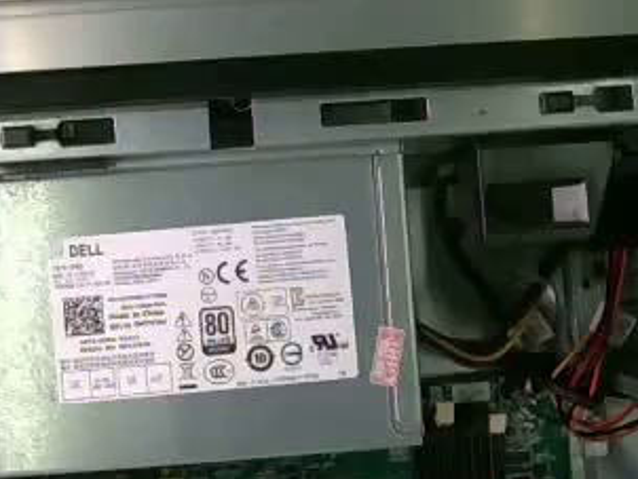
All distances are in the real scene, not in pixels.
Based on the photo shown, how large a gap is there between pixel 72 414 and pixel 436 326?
0.654 feet

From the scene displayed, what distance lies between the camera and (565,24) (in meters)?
0.389

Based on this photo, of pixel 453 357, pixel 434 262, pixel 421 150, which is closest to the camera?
pixel 421 150

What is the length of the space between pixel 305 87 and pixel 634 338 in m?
0.215

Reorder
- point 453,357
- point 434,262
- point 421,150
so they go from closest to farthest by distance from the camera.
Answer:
1. point 421,150
2. point 453,357
3. point 434,262

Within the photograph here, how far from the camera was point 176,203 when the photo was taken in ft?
0.699

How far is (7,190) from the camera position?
207mm

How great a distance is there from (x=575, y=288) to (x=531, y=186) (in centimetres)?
16.1

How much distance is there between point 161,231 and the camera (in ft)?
0.698

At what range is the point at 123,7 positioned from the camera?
36.8cm

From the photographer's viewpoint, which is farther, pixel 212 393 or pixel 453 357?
pixel 453 357

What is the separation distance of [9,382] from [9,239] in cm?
3.7

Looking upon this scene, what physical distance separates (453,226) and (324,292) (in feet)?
0.552

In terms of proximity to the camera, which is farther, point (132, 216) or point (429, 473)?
point (429, 473)

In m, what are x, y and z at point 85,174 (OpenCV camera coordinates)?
(-0.060, -0.017, 0.210)

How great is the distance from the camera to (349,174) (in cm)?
21.8

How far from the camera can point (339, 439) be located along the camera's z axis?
0.218 meters

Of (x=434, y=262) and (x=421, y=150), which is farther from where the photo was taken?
(x=434, y=262)

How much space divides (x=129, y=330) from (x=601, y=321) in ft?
0.642

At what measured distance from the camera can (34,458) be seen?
0.687ft

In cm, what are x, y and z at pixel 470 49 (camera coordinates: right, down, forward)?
(3.8, -4.8, 21.2)

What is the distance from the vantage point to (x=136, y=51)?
1.208 feet

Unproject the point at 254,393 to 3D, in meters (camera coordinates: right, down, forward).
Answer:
(-0.017, 0.039, 0.216)
